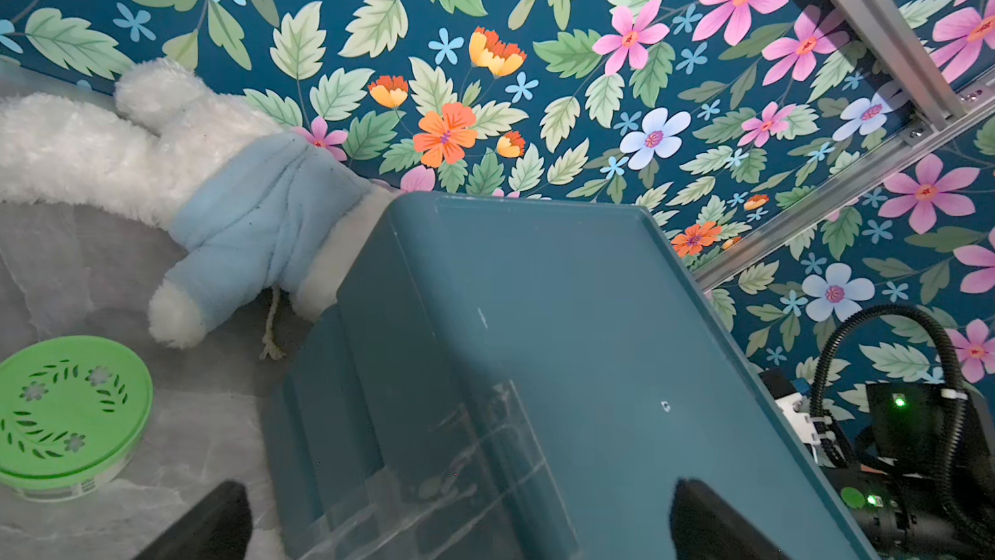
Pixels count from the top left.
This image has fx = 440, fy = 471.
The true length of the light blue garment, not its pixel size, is 13 cm.
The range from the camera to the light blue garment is 29 cm.
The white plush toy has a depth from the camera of 29 cm.
